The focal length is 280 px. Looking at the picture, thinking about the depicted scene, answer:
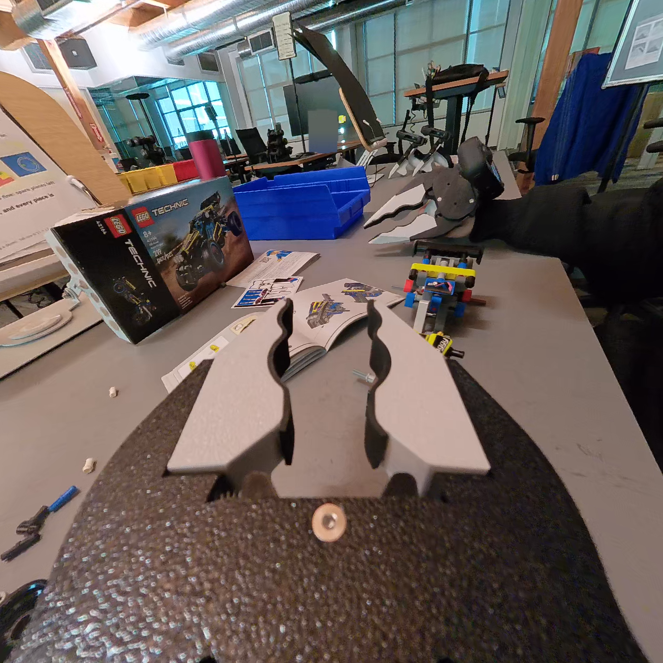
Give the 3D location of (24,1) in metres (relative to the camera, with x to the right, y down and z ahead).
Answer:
(-4.048, -4.348, 3.670)

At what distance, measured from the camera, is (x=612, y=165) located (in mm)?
1387

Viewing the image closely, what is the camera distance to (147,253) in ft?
1.08

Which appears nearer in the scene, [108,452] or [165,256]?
[108,452]

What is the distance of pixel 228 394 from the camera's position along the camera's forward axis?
81 millimetres

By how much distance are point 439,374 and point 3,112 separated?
55.6 centimetres

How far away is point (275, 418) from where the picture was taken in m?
0.07

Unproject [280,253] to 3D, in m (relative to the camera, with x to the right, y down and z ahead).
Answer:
(-0.093, -0.142, 0.506)

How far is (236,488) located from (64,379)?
360mm

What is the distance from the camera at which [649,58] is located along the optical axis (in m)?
1.14

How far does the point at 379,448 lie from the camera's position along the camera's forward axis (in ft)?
0.24

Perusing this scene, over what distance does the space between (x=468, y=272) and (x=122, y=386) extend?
13.69 inches

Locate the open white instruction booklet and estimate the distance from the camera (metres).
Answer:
(323, 315), 0.306 metres

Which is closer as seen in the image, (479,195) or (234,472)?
(234,472)

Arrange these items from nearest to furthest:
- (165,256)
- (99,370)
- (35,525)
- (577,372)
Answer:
(35,525) < (577,372) < (99,370) < (165,256)

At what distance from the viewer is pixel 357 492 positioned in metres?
0.17

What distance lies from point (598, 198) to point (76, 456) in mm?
615

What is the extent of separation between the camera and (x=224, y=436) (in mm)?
69

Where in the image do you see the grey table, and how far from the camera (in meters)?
[538,376], 0.217 meters
